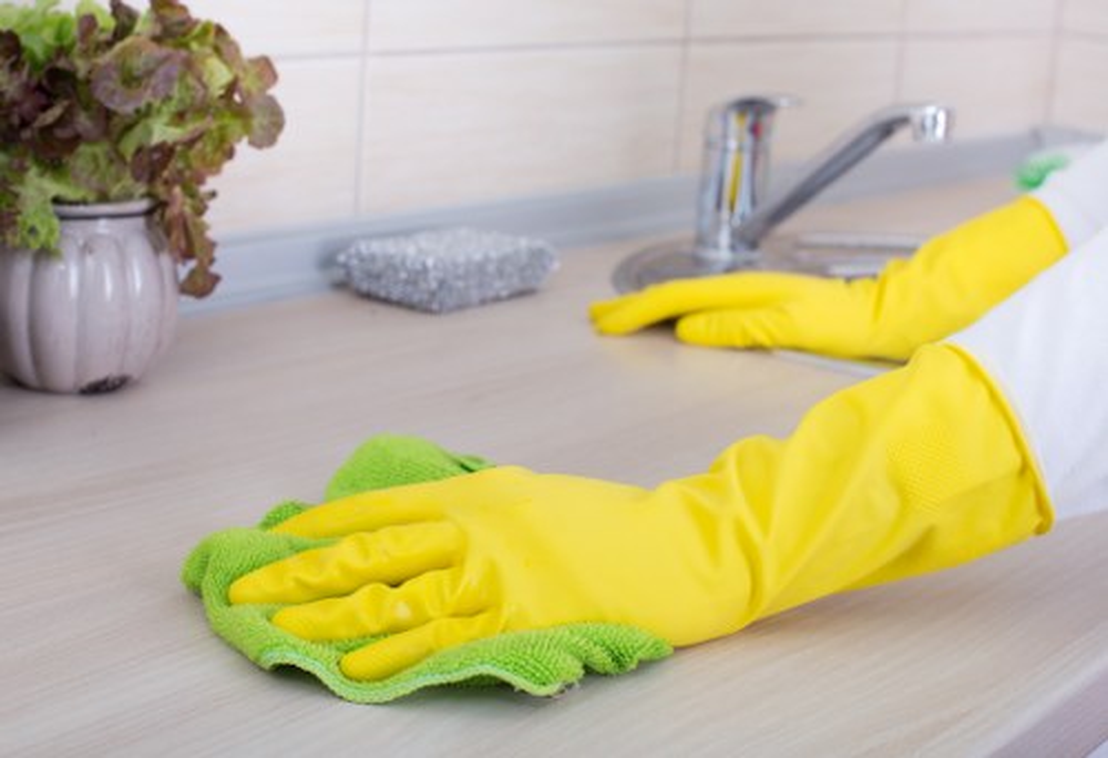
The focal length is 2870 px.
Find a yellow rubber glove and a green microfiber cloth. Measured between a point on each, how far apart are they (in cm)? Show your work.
Yellow rubber glove: at (674, 533), depth: about 109.1 cm
Green microfiber cloth: at (448, 666), depth: about 103.6 cm
Difference across the image: about 9.5 cm
Depth difference = 109.1 - 103.6 = 5.5 cm
Total distance = sqrt(difference across the image^2 + depth difference^2) = sqrt(9.5^2 + 5.5^2) = 11.0 cm
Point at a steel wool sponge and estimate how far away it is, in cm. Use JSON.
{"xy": [446, 267], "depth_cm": 144.1}
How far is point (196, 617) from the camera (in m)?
1.089
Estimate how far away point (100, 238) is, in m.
1.246
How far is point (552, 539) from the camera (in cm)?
107.9
